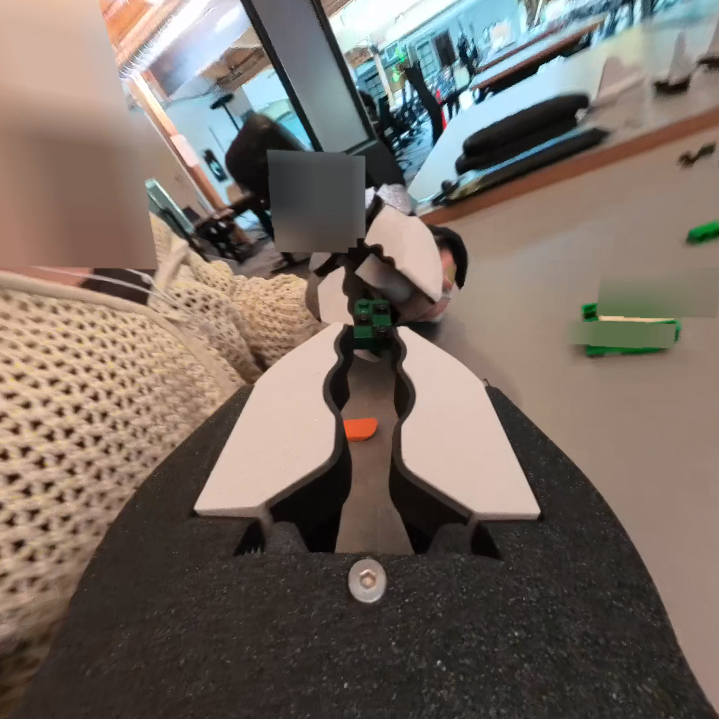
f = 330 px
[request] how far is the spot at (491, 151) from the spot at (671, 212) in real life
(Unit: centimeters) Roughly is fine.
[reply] 34
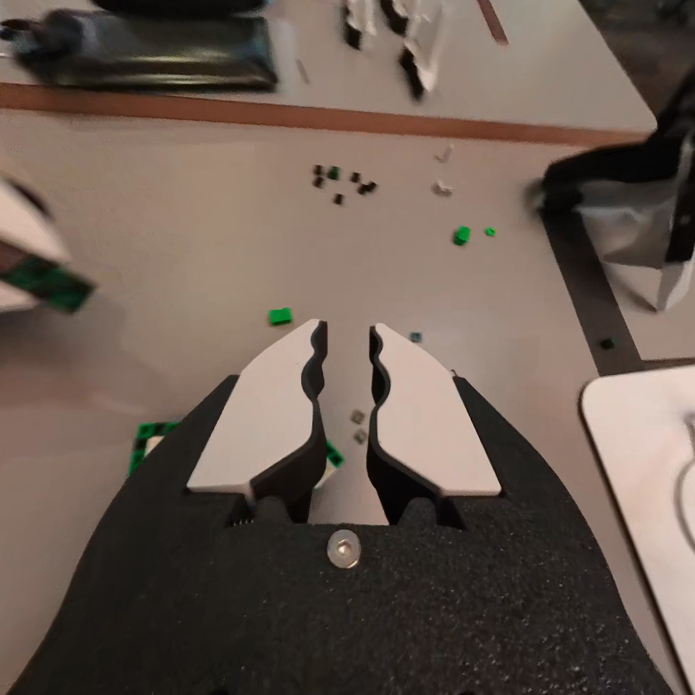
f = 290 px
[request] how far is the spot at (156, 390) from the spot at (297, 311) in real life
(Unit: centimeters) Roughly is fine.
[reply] 11
